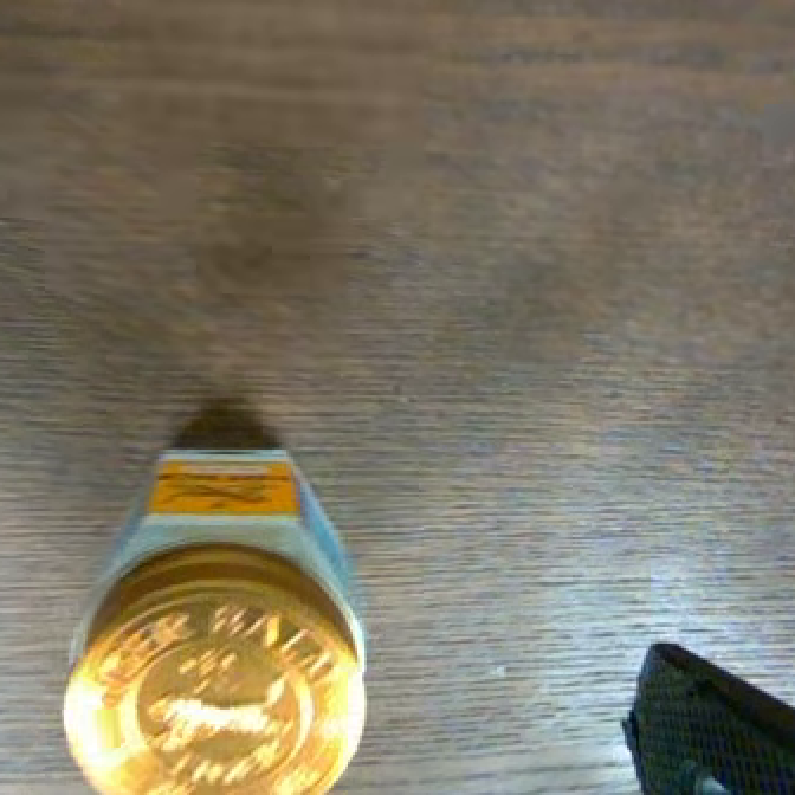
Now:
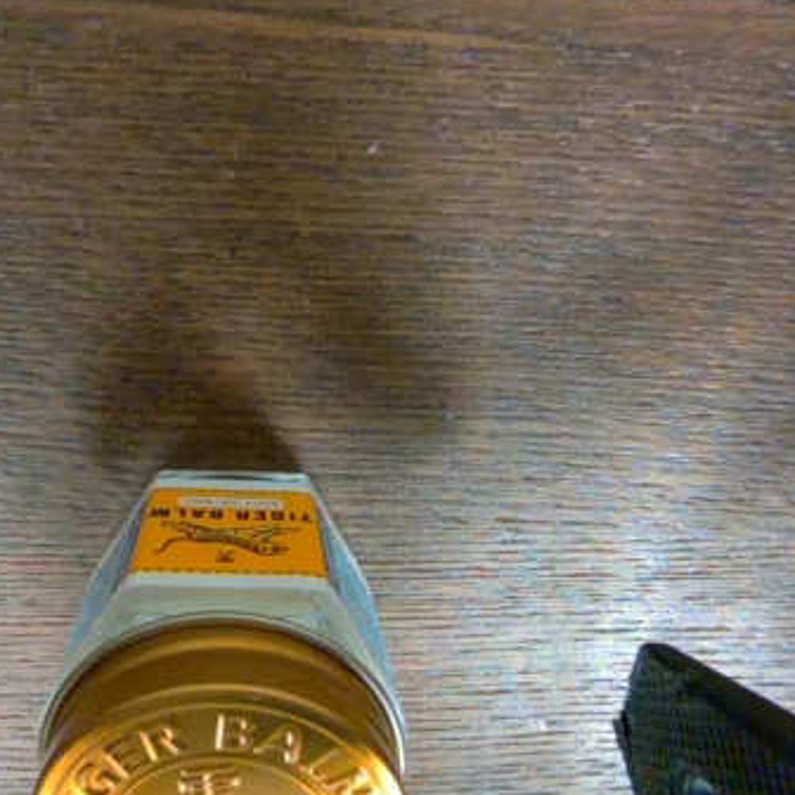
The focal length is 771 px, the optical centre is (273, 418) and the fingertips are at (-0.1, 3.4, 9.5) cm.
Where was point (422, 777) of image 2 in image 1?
[398, 721]
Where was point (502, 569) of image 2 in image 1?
[457, 530]
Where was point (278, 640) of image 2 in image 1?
[260, 556]
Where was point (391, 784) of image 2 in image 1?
[348, 664]
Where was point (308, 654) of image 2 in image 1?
[284, 565]
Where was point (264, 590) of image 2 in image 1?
[249, 525]
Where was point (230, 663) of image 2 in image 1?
[222, 568]
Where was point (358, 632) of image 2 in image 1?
[328, 565]
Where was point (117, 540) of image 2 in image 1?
[132, 508]
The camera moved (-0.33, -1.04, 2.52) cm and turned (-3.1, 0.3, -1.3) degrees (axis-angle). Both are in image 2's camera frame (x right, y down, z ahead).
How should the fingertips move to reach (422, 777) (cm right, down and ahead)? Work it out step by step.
Match in image 1: (398, 721)
Lens distortion: small
With the camera's turn undone = (398, 721) rotated by (3.1, -0.3, 1.3) degrees = (385, 676)
Disparity in y = 676 - 777 = -101 px
Pixels from centre = 676 - 418 = 258 px
Depth = (focal length * move down - pixels from centre * move ahead) / disparity = (771 * (-1.04) - 258 * 2.52) / (-101) = (-801.84 - 650.16) / (-101) = -1452 / (-101) = 14.4 cm
Right of the camera = (x - centre x) * depth / focal length = (422 - 273) * 14.4 / 771 = 2.8 cm
Down from the camera = (y - centre y) * depth / focal length = (777 - 418) * 14.4 / 771 = 6.7 cm
From the fingertips = (right, down, depth) - fingertips = (2.8, 6.7, 14.4) - (-0.1, 3.4, 9.5) = (2.9, 3.3, 4.9) cm
Is that point where the fingertips would close? no
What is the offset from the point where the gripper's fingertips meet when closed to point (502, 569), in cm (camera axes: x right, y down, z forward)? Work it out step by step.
Match in image 1: (457, 530)
Lens distortion: small
With the camera's turn undone = (457, 530) rotated by (3.1, -0.3, 1.3) degrees = (449, 492)
Disparity in y = 492 - 569 = -77 px
Pixels from centre = 492 - 418 = 74 px
Depth = (focal length * move down - pixels from centre * move ahead) / disparity = (771 * (-1.04) - 74 * 2.52) / (-77) = (-801.84 - 186.48) / (-77) = -988.32 / (-77) = 12.8 cm
Right of the camera = (x - centre x) * depth / focal length = (502 - 273) * 12.8 / 771 = 3.8 cm
Down from the camera = (y - centre y) * depth / focal length = (569 - 418) * 12.8 / 771 = 2.5 cm
From the fingertips = (right, down, depth) - fingertips = (3.8, 2.5, 12.8) - (-0.1, 3.4, 9.5) = (3.9, -0.9, 3.3) cm
Is that point where the fingertips would close? no
